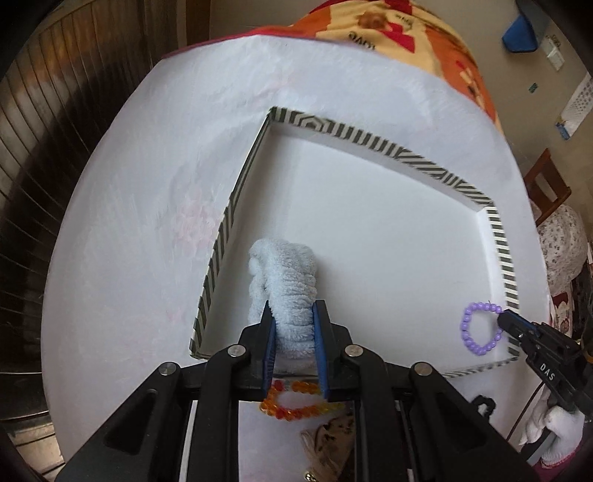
Query: Tell me the distance from the viewpoint to the point at (x=414, y=145). Roughly is fine. Spell it out.
Result: Twenty-five centimetres
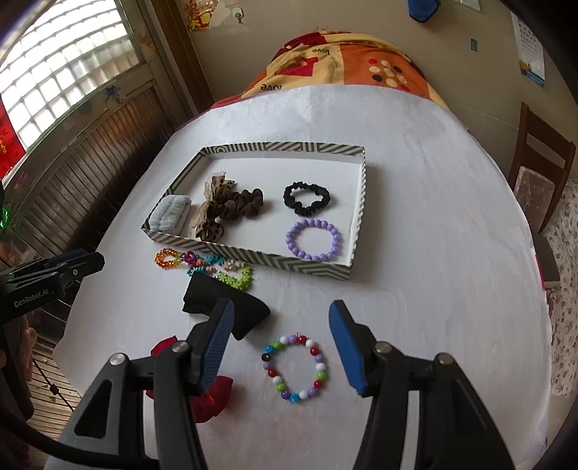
Query: Tell me the distance from the viewpoint to the point at (x=251, y=344). Roughly is fine. Spell it out.
Result: Twenty-two centimetres
